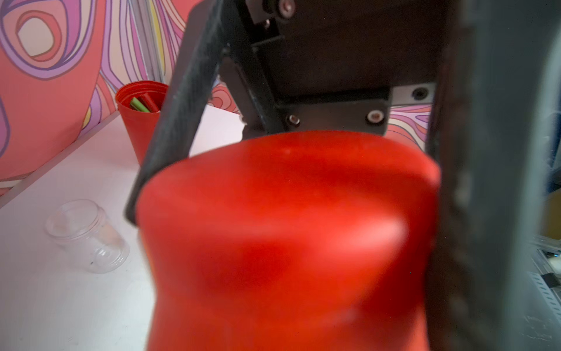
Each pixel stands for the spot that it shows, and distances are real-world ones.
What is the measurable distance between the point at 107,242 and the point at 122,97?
0.242 meters

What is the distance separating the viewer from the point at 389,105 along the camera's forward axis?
0.089 m

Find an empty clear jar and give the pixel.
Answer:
(88,235)

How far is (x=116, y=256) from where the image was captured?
1.031ft

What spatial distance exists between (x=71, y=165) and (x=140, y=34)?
405 millimetres

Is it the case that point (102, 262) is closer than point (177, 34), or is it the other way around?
point (102, 262)

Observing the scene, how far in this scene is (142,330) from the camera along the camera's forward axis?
28.0cm

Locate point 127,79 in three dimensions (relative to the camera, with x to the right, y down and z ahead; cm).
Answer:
(-45.0, -25.4, 57.1)

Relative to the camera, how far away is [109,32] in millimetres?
489

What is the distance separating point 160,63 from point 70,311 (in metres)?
0.650

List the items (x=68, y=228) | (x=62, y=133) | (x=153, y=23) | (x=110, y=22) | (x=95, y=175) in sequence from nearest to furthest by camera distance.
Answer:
1. (x=68, y=228)
2. (x=95, y=175)
3. (x=62, y=133)
4. (x=110, y=22)
5. (x=153, y=23)

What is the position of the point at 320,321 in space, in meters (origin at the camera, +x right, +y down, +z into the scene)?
(0.010, 0.034, 0.048)

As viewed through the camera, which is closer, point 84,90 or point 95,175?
point 95,175

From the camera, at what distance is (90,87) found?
0.473 metres

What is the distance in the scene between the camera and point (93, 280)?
0.301m

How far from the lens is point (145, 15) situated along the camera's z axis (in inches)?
21.94

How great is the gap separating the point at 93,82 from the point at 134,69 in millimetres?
142

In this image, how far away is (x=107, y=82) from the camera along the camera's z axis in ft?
1.690
